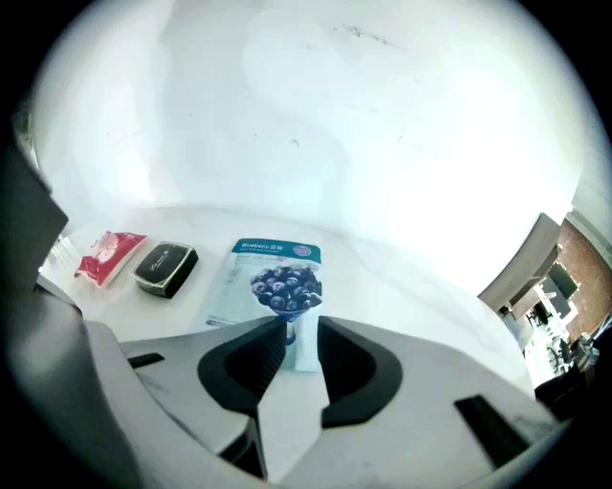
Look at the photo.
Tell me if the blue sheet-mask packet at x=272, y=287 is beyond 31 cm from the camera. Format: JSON {"estimate": false}
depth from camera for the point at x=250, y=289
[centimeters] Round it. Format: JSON {"estimate_cm": 14}
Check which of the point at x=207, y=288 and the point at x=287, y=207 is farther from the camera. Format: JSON {"estimate": "point at x=287, y=207"}
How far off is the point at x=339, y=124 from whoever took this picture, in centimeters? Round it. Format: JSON {"estimate_cm": 16}
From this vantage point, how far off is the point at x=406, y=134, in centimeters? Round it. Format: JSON {"estimate_cm": 15}
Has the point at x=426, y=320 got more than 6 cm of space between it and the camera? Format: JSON {"estimate": true}
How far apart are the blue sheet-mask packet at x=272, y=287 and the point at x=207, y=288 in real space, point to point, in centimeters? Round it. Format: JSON {"estimate_cm": 7}
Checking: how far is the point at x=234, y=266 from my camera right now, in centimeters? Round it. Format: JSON {"estimate_cm": 16}
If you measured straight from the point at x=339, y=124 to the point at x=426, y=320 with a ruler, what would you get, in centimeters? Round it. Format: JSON {"estimate_cm": 27}
